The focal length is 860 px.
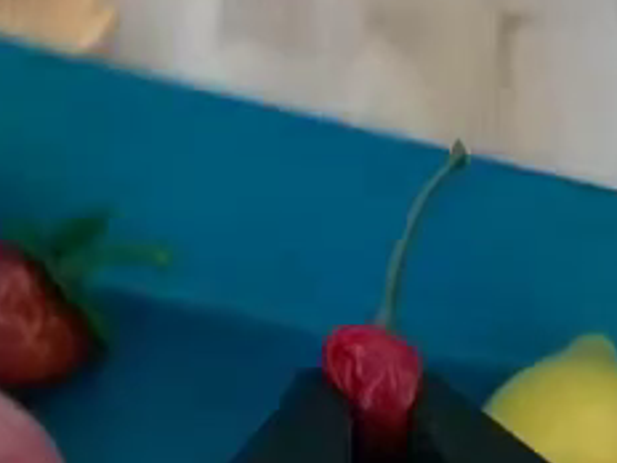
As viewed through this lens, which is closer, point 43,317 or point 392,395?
point 392,395

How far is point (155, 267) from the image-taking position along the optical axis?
186 millimetres

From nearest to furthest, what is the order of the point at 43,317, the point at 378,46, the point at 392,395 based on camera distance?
the point at 392,395 → the point at 43,317 → the point at 378,46

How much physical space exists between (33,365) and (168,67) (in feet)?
0.329

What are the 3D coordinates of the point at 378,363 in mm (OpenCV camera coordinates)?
(8, 15, 98)

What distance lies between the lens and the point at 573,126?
0.265m

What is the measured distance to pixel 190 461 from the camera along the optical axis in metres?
0.175

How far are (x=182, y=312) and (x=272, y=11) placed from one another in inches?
4.20

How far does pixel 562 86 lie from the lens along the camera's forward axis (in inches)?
10.70

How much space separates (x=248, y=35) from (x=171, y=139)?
8.8 cm

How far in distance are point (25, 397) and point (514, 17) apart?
194mm

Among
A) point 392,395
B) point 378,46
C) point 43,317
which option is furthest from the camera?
point 378,46

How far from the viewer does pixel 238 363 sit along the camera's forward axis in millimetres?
188

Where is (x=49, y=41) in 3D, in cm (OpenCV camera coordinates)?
(-6.7, -4.9, 22.1)

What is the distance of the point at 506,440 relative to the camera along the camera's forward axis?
8.3cm

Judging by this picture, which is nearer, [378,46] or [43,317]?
[43,317]

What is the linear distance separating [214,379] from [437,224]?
58 mm

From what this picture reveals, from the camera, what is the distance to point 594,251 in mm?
185

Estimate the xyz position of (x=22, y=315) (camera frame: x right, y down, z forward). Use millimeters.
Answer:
(-54, 16, 162)

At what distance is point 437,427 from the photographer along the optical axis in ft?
0.282

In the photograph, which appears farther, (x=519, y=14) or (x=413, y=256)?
(x=519, y=14)

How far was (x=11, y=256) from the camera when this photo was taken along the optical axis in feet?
0.541
